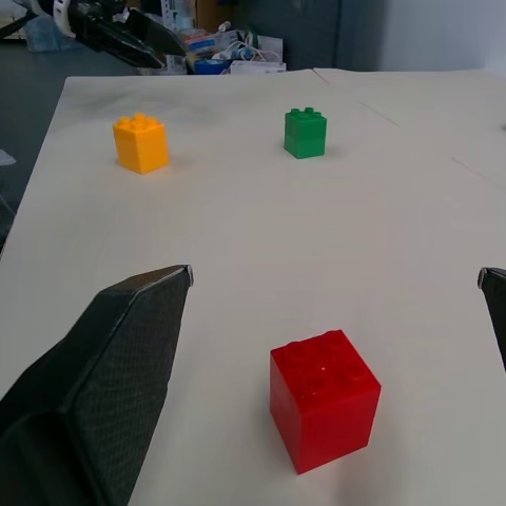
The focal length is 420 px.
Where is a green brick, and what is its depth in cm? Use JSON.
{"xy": [306, 131], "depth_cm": 38.5}
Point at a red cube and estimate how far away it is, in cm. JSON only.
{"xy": [324, 390], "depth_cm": 13.7}
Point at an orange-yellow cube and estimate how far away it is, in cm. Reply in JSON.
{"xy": [139, 134], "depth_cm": 33.1}
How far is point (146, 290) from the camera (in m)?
0.076
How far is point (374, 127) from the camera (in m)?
0.495
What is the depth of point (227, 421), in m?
0.165
